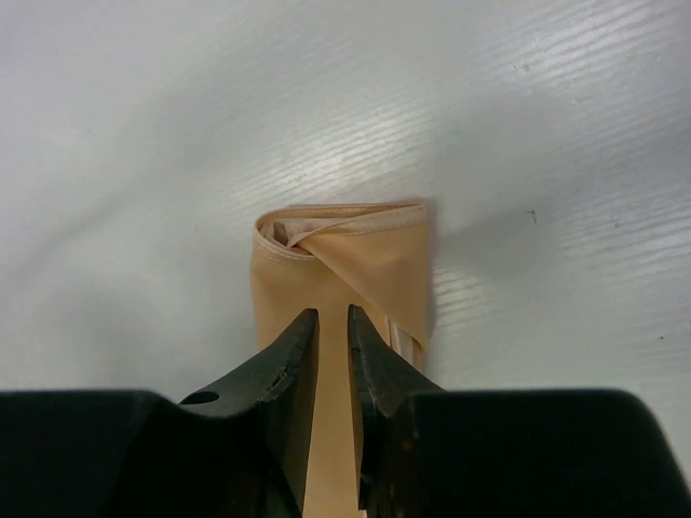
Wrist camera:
Query: Tell me the distance between the camera and the cloth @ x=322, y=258. Answer in mm.
Result: Approx. 184 millimetres
Query: Relative to the gripper, how far over to the left or right is the cloth, in mm?
Result: 5 millimetres to the left
